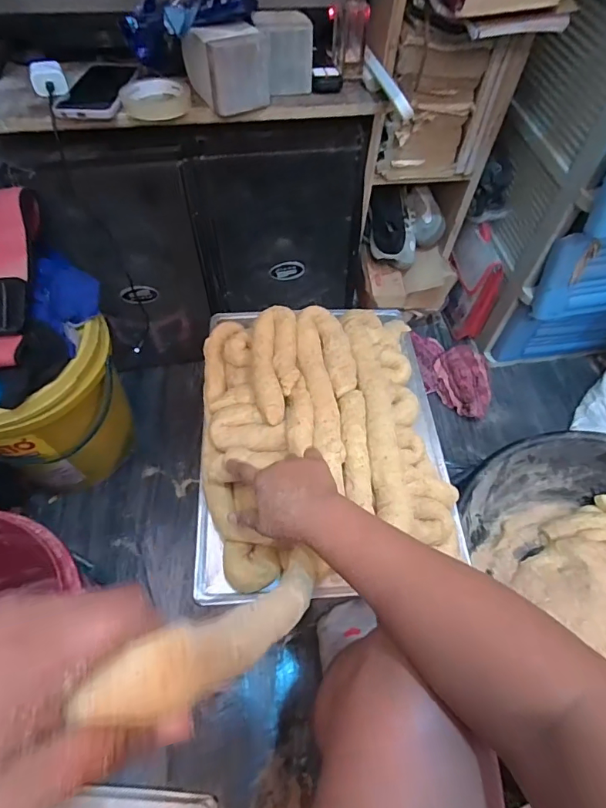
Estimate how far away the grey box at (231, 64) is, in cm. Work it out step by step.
Endpoints: (226, 24), (225, 118)
Actual size ≈ 12.6 cm
Size in pixels = √((226 − 225)² + (118 − 24)²) = 94 px
Focal length ≈ 440 px
Depth = focal length × actual size ÷ size in pixels = 440 × 12.6 ÷ 94 = 59.0 cm
